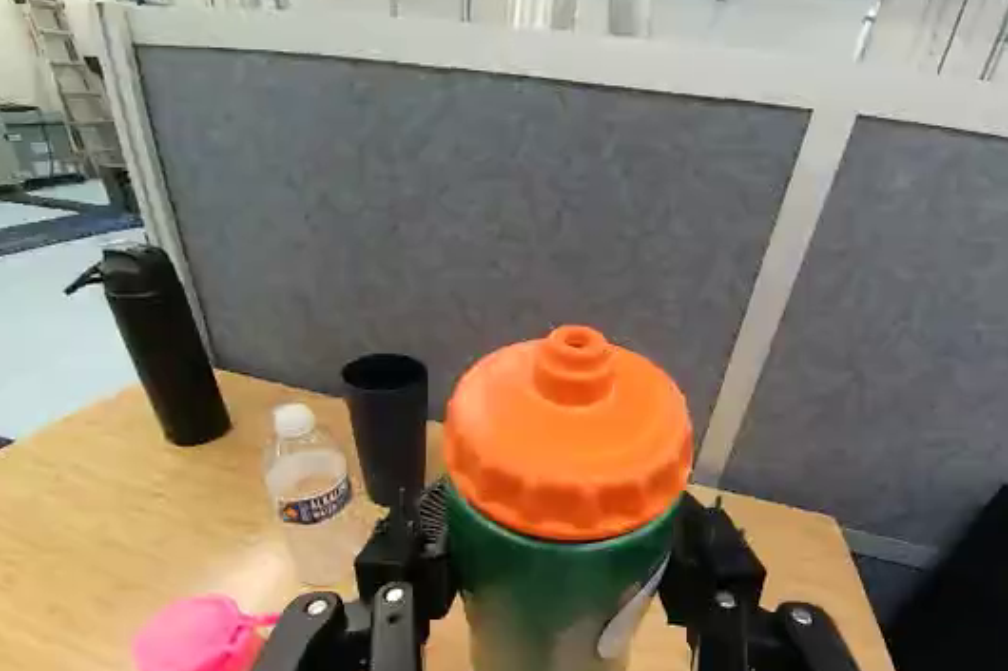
If a pointer landed on the black bottle at pixel x=168, y=352 when it was meant for the black cup, which direction would correct it, right or left?
1: right
2: left
-> 1
In the horizontal range covered by the grey partition and the black bottle at pixel x=168, y=352, is the grey partition at the right or left end?
1: right
2: left
-> 1
Suppose the photo is turned upside down. Does the grey partition end up nearer the top than the black cup?
1: no
2: yes
-> 1
